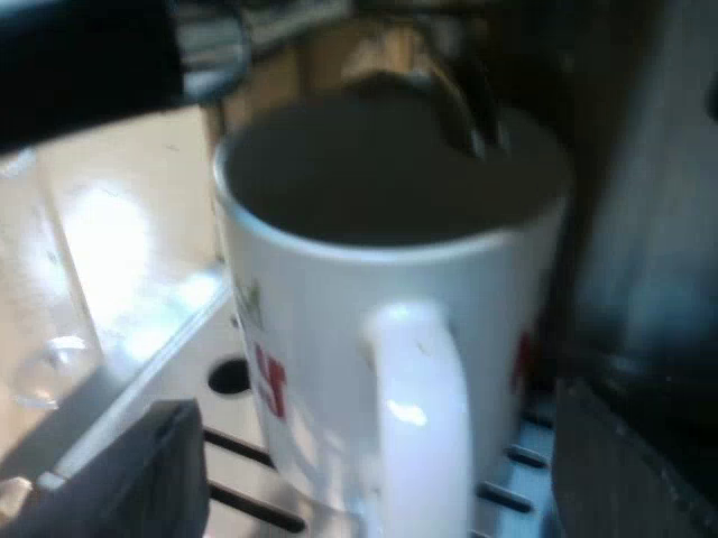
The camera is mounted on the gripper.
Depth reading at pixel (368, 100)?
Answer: 6.4 inches.
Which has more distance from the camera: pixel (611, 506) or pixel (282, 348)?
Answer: Pixel (282, 348).
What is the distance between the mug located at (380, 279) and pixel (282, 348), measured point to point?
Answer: 1.4 inches.
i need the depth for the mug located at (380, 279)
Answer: 5.1 inches.
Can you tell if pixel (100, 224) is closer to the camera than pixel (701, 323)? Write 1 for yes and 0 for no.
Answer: 0
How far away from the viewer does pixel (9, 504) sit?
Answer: 7.8 inches.
